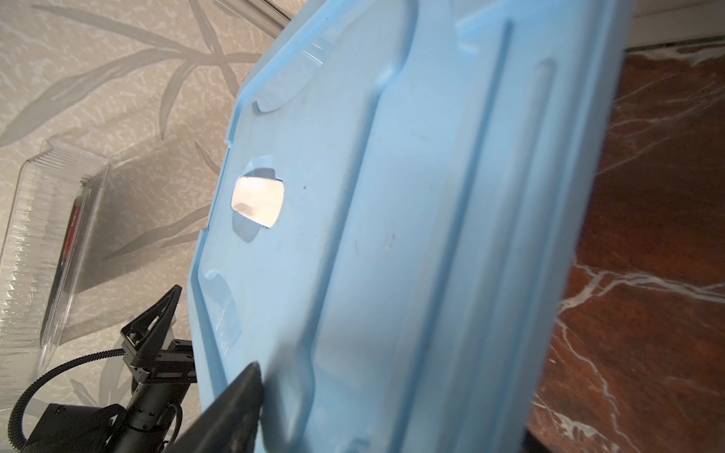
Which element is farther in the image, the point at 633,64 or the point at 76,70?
the point at 76,70

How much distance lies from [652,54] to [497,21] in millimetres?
199

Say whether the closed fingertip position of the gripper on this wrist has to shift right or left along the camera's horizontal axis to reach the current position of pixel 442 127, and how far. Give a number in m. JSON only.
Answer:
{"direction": "right", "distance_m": 0.026}

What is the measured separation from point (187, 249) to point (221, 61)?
336mm

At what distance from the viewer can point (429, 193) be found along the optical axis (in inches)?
2.73

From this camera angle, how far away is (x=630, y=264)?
6.02 inches

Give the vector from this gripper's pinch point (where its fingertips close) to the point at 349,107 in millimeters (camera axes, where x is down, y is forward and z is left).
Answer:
(-98, 13, 1)

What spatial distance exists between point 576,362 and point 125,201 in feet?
2.040

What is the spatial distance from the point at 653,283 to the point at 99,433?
51.5 cm

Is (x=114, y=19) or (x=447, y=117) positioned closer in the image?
(x=447, y=117)

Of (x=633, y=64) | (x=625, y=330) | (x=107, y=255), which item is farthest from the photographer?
(x=107, y=255)

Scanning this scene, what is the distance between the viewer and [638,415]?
0.138 metres

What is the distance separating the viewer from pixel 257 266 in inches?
5.62

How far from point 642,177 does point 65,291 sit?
73.2 cm

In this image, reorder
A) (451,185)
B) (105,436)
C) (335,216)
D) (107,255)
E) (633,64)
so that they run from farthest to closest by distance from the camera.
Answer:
(107,255) → (105,436) → (633,64) → (335,216) → (451,185)

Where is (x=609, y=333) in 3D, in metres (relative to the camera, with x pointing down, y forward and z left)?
(0.059, 0.153, -0.155)

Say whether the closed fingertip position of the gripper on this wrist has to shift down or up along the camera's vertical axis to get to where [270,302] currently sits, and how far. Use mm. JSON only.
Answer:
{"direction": "up", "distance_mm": 18}

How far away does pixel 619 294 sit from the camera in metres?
0.154

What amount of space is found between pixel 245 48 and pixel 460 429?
557mm

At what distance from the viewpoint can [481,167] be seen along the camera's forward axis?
0.194 ft

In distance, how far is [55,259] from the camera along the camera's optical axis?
1.343 ft

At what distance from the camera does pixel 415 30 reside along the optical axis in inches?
3.43

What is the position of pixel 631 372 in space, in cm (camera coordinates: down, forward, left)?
(7.6, 14.3, -15.7)

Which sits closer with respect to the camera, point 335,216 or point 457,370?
point 457,370

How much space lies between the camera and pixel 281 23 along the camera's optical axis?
1.422 ft

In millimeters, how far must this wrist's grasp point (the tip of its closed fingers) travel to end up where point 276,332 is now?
34

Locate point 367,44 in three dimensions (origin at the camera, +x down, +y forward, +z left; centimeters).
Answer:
(-7.3, 10.8, -0.6)
